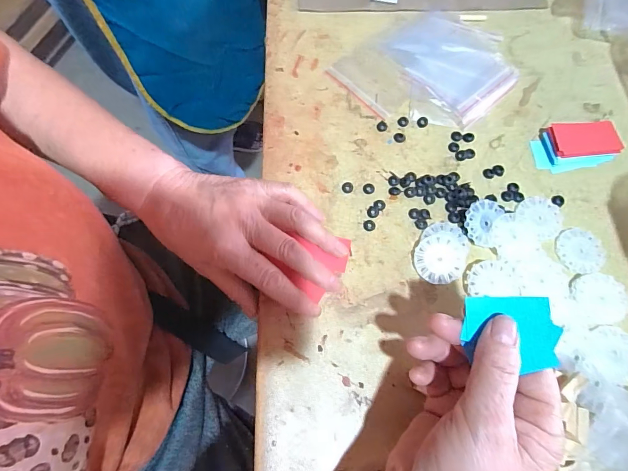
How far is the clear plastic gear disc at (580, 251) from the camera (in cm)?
31.1
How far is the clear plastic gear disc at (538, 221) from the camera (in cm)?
31.9
